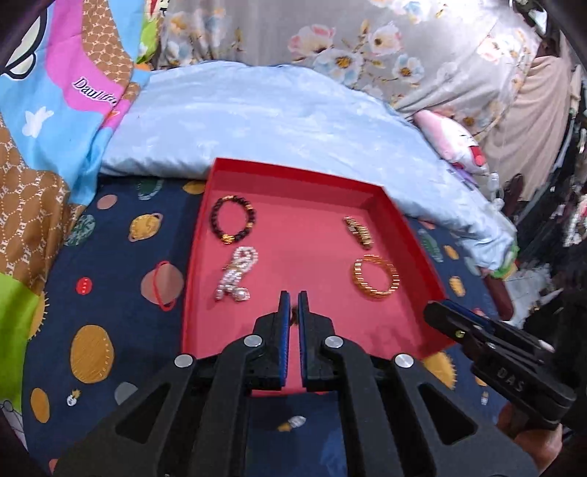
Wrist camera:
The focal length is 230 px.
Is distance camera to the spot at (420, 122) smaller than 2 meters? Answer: yep
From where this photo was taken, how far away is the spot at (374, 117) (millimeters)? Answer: 763 millimeters, roughly.
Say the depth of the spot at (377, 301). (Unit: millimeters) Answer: Its depth is about 227 millimeters.
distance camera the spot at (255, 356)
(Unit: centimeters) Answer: 7 centimeters or so.
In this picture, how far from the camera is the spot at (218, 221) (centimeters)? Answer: The camera is 24 centimeters from the spot at (218, 221).
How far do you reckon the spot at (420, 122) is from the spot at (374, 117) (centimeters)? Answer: 34 centimeters
